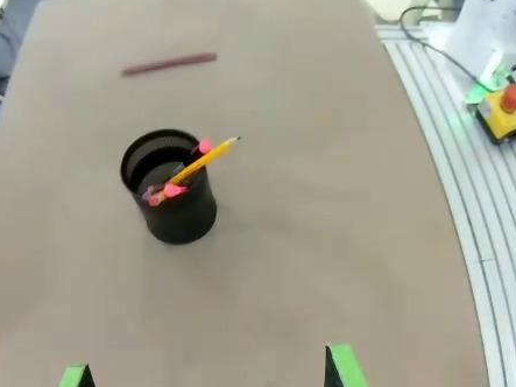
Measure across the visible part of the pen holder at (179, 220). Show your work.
Real size ≈ 12.2 cm
Edge pixels: (151, 133), (184, 243)
Apparent size = sqrt((184 - 151)^2 + (243 - 133)^2) = 115 px
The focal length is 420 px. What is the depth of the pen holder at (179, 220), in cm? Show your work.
Distance = focal length * real size / apparent size = 420 * 12.2 / 115 = 44.6 cm
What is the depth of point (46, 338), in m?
0.442
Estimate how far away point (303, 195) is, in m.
0.469
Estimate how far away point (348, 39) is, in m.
0.561
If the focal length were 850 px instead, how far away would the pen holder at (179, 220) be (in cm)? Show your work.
Distance = focal length * real size / apparent size = 850 * 12.2 / 115 = 90.2 cm
